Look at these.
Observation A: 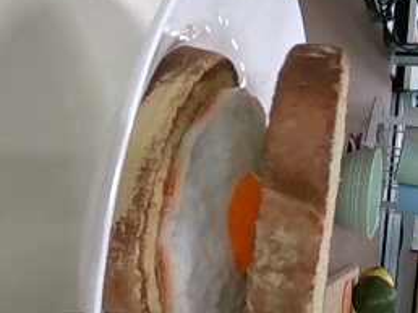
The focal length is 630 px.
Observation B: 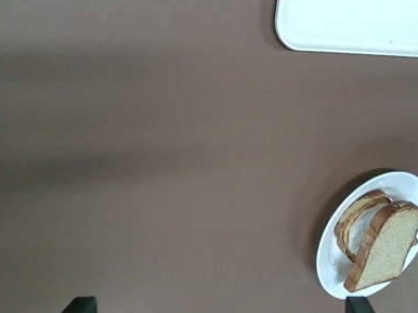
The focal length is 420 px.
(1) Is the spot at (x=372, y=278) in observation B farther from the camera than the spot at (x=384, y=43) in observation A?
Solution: No
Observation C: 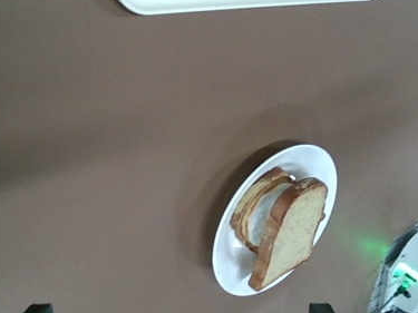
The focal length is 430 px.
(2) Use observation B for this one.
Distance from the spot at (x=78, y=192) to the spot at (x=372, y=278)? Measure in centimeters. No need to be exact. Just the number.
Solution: 44
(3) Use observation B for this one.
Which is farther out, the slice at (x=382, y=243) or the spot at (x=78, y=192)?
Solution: slice at (x=382, y=243)
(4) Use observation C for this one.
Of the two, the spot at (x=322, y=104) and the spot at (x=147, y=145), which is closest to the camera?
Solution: spot at (x=147, y=145)
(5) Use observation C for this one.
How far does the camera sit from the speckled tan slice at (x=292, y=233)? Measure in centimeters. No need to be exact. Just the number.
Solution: 54
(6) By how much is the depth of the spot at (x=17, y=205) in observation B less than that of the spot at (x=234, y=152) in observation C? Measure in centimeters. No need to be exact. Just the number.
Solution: 7
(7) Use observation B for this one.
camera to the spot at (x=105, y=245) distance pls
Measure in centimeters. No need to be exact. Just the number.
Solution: 49
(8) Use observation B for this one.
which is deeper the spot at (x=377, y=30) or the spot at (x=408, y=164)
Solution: spot at (x=408, y=164)
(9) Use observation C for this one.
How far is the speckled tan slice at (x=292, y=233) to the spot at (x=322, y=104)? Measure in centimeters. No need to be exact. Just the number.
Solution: 18
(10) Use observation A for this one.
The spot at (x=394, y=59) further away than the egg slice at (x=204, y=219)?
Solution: Yes
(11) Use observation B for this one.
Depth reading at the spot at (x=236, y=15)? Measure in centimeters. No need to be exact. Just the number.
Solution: 44
